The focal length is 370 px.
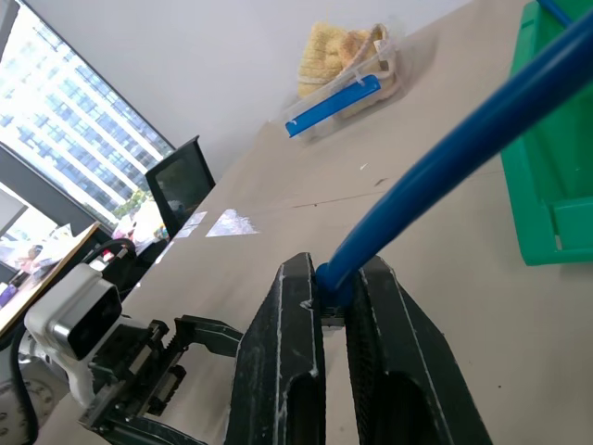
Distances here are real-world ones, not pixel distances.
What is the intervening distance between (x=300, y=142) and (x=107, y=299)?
1.267 feet

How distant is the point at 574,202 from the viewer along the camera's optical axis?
14.8 cm

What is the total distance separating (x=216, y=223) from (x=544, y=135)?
464 millimetres

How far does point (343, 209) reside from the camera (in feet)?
1.147

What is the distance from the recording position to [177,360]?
0.264m

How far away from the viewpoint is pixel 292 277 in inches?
3.04

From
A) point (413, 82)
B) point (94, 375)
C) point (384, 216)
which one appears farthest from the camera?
point (413, 82)

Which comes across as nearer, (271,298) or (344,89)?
(271,298)

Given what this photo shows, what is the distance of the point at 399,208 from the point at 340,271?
2.0 centimetres

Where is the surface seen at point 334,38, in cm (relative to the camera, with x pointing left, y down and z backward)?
(-5.6, -23.9, -47.1)

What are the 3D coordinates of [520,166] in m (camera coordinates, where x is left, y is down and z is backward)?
(-0.094, -0.023, -0.148)

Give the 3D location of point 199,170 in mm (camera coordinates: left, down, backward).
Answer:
(250, -143, -998)

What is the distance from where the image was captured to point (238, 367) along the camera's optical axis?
0.064 metres

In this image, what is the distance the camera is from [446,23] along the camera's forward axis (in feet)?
1.617

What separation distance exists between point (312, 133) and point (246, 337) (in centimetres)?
49.7

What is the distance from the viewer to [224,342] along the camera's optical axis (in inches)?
9.78

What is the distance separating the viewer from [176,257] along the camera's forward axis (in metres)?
0.588

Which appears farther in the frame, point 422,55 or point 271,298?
point 422,55

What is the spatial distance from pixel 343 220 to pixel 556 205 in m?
0.197

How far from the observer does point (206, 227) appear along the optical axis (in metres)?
0.588

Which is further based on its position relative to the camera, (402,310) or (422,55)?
(422,55)

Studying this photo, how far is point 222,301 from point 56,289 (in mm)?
179

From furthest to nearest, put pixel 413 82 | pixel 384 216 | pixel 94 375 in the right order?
pixel 413 82 → pixel 94 375 → pixel 384 216
